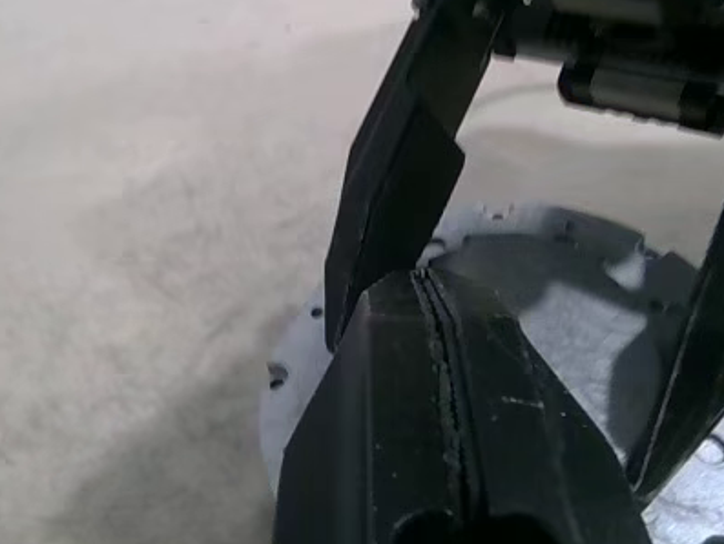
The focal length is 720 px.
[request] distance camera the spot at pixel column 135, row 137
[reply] 25.7 cm.
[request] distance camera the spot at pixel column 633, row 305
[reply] 13.6 cm.
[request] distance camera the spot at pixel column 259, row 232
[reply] 21.5 cm.
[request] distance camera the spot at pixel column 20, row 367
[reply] 18.1 cm.
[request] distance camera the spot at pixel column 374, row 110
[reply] 13.6 cm.
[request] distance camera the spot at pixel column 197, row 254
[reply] 20.9 cm.
